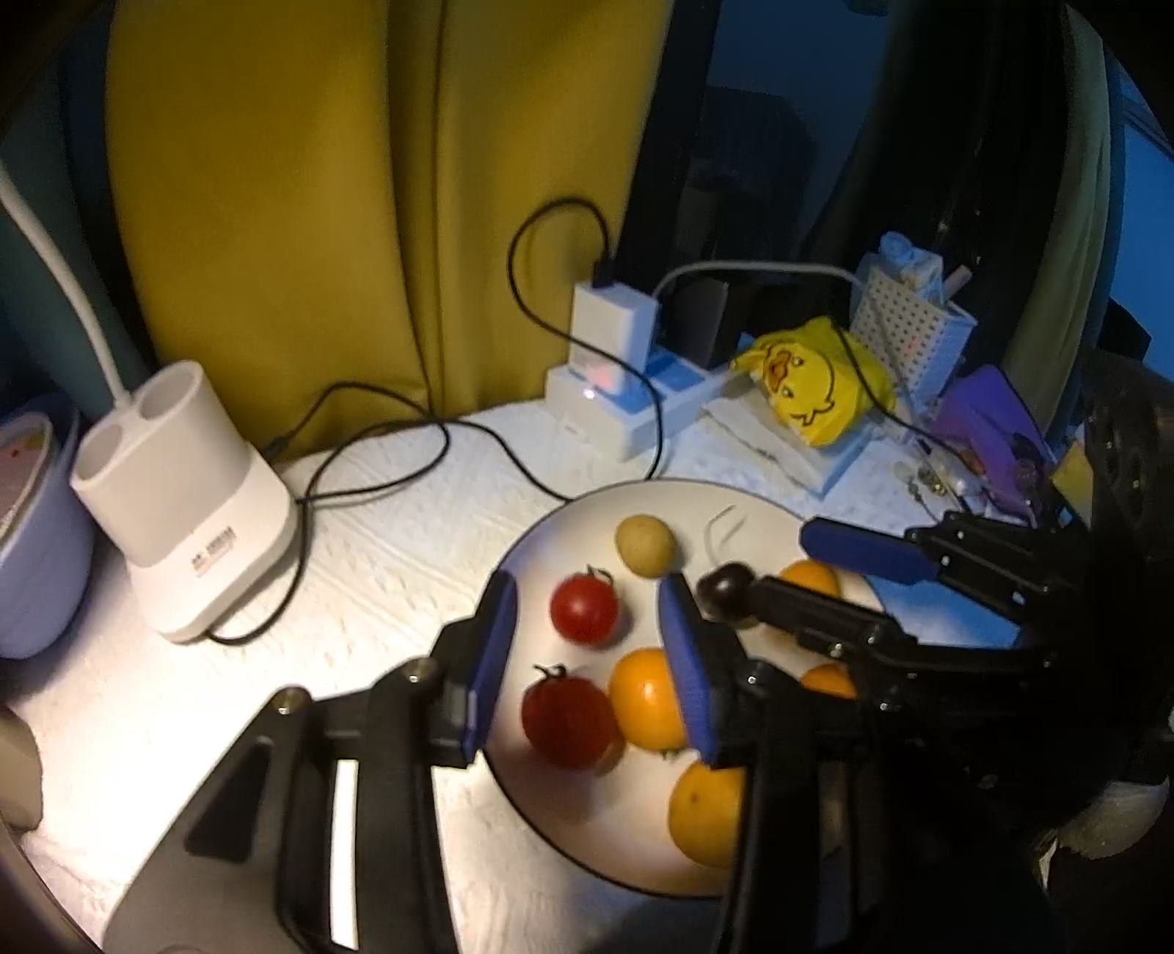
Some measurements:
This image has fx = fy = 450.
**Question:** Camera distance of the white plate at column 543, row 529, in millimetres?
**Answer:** 180 mm

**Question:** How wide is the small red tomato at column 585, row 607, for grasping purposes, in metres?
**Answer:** 0.026 m

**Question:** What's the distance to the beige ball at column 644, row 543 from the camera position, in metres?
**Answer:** 0.182 m

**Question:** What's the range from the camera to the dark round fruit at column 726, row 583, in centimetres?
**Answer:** 16.5 cm

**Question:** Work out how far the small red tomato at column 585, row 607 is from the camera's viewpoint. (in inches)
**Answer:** 6.1 in

